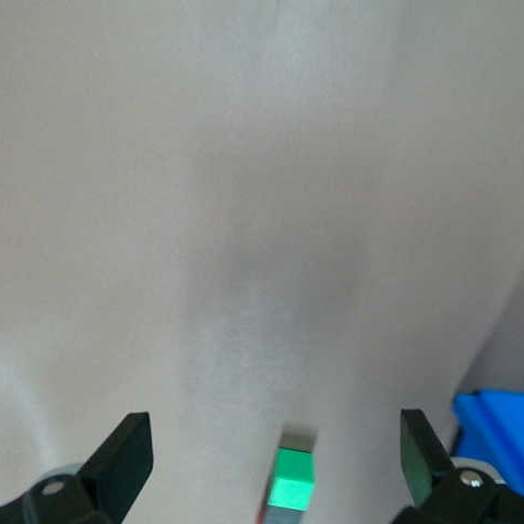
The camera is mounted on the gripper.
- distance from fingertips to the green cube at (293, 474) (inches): 10
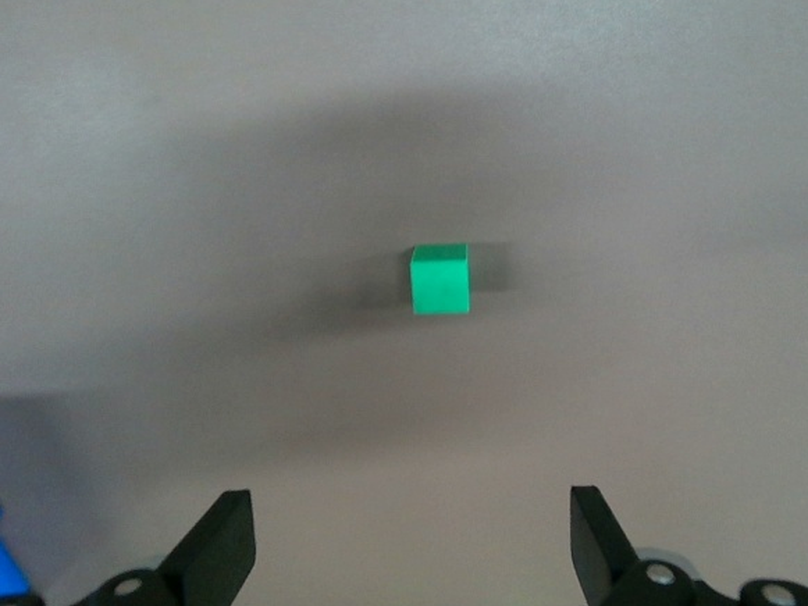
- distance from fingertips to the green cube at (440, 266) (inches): 8
